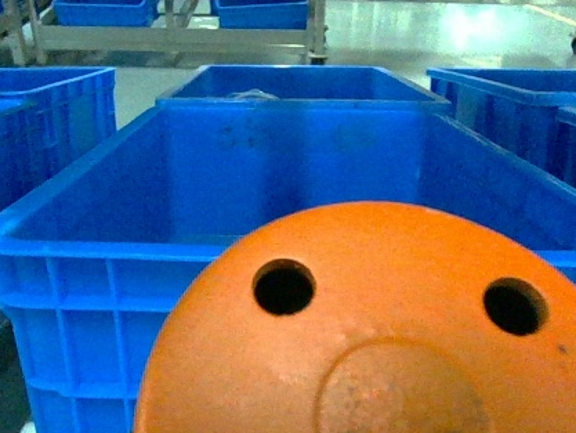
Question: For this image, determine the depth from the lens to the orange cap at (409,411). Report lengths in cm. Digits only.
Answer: 6.3

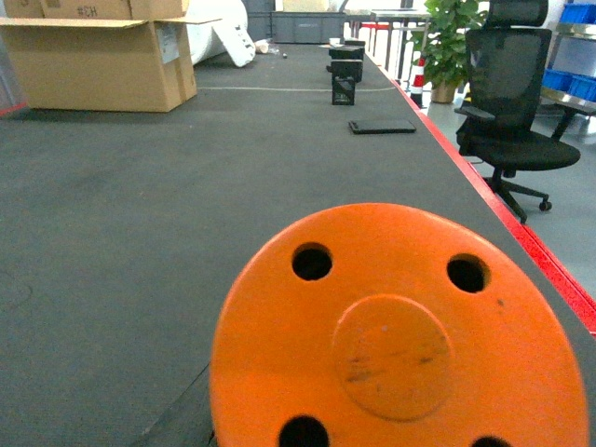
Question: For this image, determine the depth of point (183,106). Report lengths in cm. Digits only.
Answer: 121.3

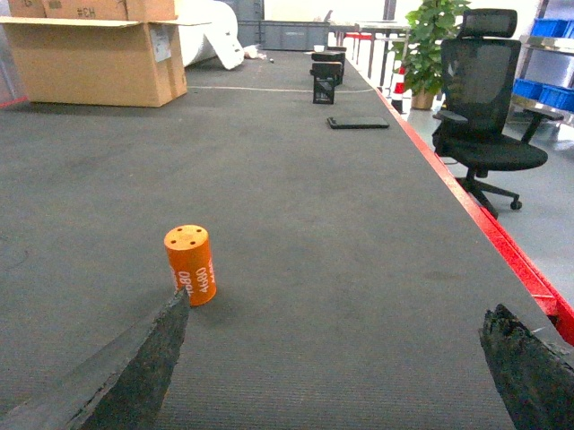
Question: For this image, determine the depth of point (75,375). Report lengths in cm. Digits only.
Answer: 7.0

